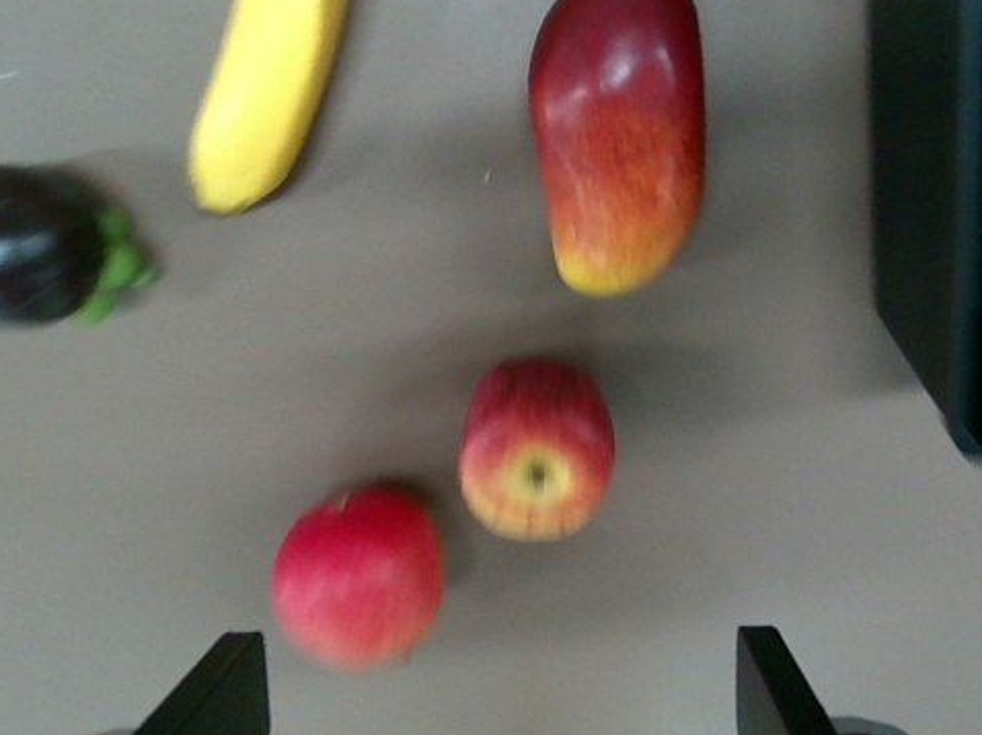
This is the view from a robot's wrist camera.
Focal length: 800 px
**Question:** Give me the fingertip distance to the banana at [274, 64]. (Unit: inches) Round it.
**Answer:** Estimated at 8 in.

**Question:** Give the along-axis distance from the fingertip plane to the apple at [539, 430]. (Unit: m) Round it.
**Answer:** That'd be 0.15 m.

